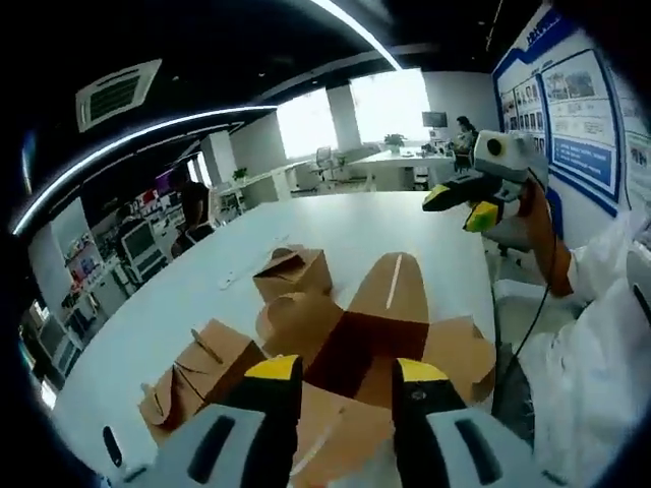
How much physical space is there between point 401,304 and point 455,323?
0.063 meters

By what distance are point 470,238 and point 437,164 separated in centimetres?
163.9

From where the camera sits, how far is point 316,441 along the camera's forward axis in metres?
0.109

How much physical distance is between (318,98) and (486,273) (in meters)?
4.726

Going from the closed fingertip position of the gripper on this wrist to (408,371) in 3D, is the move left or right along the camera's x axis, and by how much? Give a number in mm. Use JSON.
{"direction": "right", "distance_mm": 35}

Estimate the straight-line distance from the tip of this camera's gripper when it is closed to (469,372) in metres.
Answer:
0.109

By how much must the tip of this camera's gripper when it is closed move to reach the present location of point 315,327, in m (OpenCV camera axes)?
(-0.024, 0.018, 0.092)

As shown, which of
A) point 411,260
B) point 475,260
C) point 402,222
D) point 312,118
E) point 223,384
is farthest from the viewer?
point 312,118

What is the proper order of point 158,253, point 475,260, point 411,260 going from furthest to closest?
point 158,253
point 475,260
point 411,260

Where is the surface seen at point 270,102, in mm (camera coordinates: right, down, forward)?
(-1610, -3607, 3637)

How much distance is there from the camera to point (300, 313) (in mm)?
223

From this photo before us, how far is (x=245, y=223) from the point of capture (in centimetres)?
95.9

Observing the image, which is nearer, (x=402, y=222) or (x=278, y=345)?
(x=278, y=345)

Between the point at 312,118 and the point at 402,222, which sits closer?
the point at 402,222

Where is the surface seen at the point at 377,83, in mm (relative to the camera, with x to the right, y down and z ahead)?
(693, -3402, 2994)

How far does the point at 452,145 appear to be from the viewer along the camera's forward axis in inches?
92.23

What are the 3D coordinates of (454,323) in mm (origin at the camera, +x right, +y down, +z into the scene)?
(109, 60, 181)

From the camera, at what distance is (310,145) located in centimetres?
416.3

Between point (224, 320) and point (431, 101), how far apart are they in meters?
4.338

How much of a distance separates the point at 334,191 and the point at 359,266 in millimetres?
3585

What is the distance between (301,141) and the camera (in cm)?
416.6

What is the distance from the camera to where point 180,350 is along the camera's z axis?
1.044ft

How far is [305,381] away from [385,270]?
0.151m

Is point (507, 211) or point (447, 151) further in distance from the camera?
point (447, 151)

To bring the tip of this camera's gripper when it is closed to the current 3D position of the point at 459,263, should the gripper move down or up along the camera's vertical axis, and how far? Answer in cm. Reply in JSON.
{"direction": "up", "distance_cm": 4.7}

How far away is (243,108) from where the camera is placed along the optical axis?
3193mm

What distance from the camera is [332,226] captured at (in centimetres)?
68.0
